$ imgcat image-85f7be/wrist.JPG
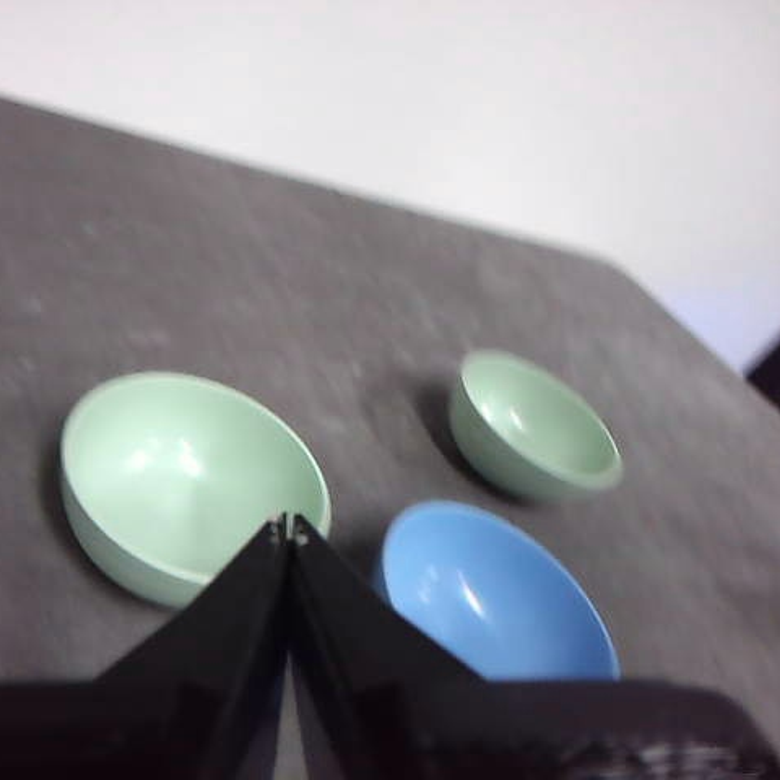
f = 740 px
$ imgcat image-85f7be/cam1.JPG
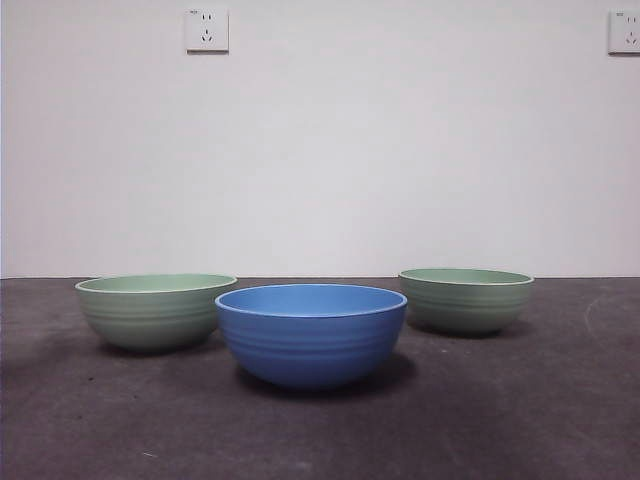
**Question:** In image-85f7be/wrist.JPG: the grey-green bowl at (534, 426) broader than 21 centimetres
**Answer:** No.

